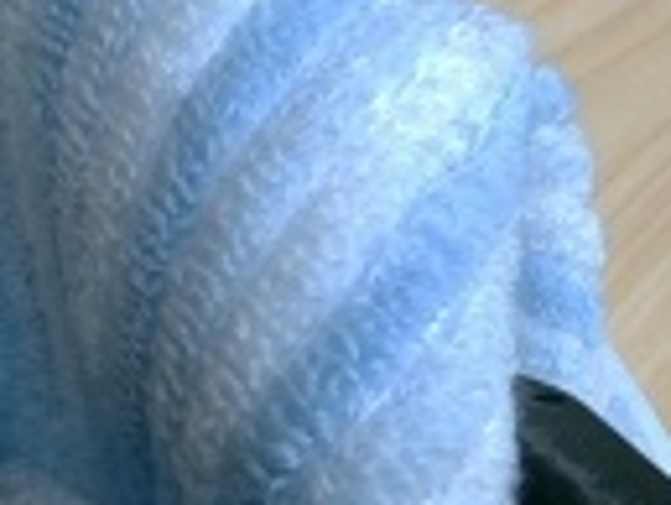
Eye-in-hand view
- What distance separates the surface at (70,377) from the camera?
- 9.1 cm
- How far away from the viewer does the surface at (169,75) sit?
- 8.5 cm
- Is the surface at (304,226) in excess of 10 cm from the lens? Reply YES or NO.
- NO
- From this vantage point, how far off is the surface at (70,439)?
- 9.2 cm
- How far off is the surface at (96,497) from whoever took this picture?
- 9.0 cm
- depth of the surface at (127,299)
- 8.4 cm
- I'm wondering how far the surface at (304,226) is from the surface at (70,439).
- 2.8 cm
